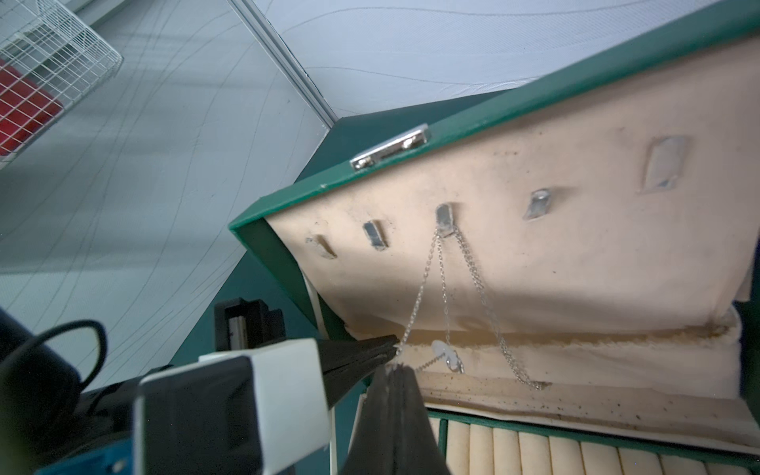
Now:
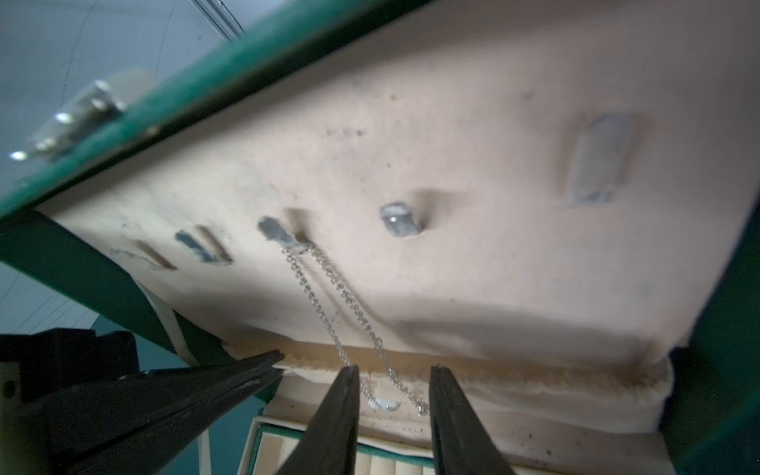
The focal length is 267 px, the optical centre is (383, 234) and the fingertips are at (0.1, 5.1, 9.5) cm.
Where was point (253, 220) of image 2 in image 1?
[426, 211]
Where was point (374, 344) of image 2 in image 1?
[486, 317]
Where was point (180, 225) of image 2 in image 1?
[361, 220]
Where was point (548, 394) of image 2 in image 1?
[635, 352]
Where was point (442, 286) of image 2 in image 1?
[549, 260]
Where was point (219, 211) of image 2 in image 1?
[397, 207]
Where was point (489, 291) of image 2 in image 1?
[585, 262]
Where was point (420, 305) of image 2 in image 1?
[528, 278]
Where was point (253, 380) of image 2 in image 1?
[382, 354]
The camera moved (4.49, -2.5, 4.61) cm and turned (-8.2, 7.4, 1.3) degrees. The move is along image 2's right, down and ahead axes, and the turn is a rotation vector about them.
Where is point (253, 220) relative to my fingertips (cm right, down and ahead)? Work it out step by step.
In image 1: (426, 211)
Lens distortion: small
Without the rotation = (426, 211) rotated by (8.2, -7.4, -1.3) degrees = (391, 172)
Shift in x = 391 - 253 = 138 px
Pixels from centre = 391 - 383 = 8 px
Depth = (focal length * move right - pixels from centre * move ahead) / shift = (267 * 4.49 - 8 * 4.61) / 138 = (1198.83 - 36.88) / 138 = 1161.95 / 138 = 8.4 cm
Right of the camera = (x - centre x) * depth / focal length = (253 - 383) * 8.4 / 267 = -4.1 cm
Down from the camera = (y - centre y) * depth / focal length = (220 - 234) * 8.4 / 267 = -0.4 cm
Offset = (right, down, depth) - fingertips = (-4.1, -0.4, 8.4) - (0.1, 5.1, 9.5) = (-4.2, -5.5, -1.1) cm
Between the fingers? no
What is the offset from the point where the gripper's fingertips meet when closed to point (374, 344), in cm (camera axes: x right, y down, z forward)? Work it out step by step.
In image 1: (486, 317)
Lens distortion: small
Without the rotation = (486, 317) rotated by (8.2, -7.4, -1.3) degrees = (447, 272)
Shift in x = 447 - 374 = 73 px
Pixels from centre = 447 - 383 = 64 px
Depth = (focal length * move right - pixels from centre * move ahead) / shift = (267 * 4.49 - 64 * 4.61) / 73 = (1198.83 - 295.04) / 73 = 903.79 / 73 = 12.4 cm
Right of the camera ≈ -0.4 cm
Down from the camera ≈ 4.7 cm
Offset = (right, down, depth) - fingertips = (-0.4, 4.7, 12.4) - (0.1, 5.1, 9.5) = (-0.5, -0.4, 2.9) cm
Between the fingers? no
